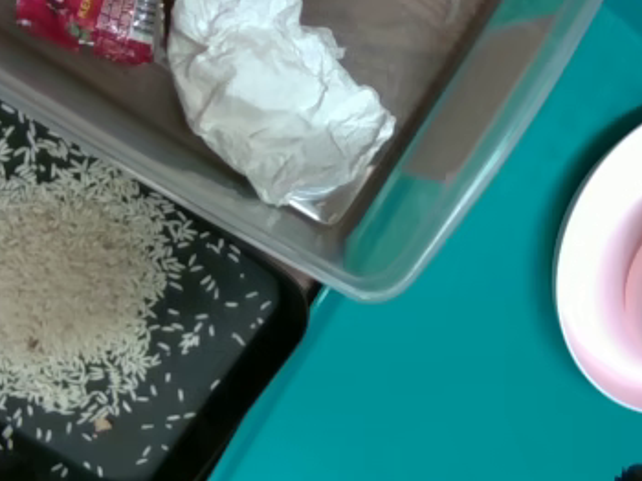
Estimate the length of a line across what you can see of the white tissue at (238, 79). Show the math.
True span ≈ 6.5 cm
Edge pixels: (188, 116), (310, 28)
Span in pixels = √((310 − 188)² + (116 − 28)²) = 150 px
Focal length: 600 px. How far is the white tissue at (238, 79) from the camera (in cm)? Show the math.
Depth = focal length × true span / span in pixels = 600 × 6.5 / 150 = 26.0 cm
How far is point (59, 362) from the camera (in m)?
0.308
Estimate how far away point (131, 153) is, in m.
0.212
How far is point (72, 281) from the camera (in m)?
0.299
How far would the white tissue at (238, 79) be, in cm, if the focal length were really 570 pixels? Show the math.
Depth = focal length × true span / span in pixels = 570 × 6.5 / 150 = 24.7 cm
